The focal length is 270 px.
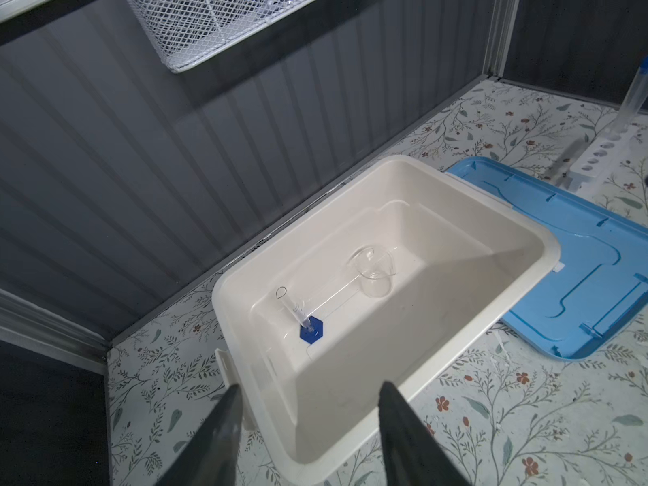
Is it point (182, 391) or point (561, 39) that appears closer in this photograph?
point (182, 391)

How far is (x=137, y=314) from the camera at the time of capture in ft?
1.93

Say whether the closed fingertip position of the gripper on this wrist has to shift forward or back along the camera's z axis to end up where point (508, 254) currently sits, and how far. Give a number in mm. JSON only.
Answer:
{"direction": "forward", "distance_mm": 230}

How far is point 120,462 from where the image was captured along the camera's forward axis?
41.1cm

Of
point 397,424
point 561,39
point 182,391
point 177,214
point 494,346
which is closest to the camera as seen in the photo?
point 397,424

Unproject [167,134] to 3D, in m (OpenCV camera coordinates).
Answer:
(-0.263, -0.170, 0.441)

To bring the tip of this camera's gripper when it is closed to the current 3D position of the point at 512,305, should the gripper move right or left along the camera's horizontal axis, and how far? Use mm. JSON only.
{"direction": "right", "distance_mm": 172}

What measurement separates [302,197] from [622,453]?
61.5cm

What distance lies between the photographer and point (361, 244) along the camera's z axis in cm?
46.6

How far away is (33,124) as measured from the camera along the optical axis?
0.34 m

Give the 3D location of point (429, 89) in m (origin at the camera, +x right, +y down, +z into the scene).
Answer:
(0.273, -0.376, 0.729)

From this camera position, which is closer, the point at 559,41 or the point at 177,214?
the point at 177,214

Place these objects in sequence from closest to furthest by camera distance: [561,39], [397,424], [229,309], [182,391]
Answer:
[397,424] → [229,309] → [182,391] → [561,39]

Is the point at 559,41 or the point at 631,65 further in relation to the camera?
the point at 559,41

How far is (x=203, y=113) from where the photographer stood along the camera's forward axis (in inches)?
17.94

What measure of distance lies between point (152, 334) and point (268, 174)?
0.39 m

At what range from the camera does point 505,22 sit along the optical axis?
0.72 m

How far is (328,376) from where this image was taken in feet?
1.35

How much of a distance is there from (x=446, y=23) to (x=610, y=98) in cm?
40.3

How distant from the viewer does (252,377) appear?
264 mm

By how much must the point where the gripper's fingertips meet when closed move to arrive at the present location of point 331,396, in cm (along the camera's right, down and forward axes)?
(1.6, 15.6, 30.2)

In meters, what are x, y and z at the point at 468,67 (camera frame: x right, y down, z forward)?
(0.394, -0.450, 0.772)

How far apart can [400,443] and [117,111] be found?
51.0cm

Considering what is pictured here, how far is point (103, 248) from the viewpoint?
0.47 m

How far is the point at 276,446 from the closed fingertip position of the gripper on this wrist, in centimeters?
17.4

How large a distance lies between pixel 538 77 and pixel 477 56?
0.16m

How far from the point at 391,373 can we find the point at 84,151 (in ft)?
1.79
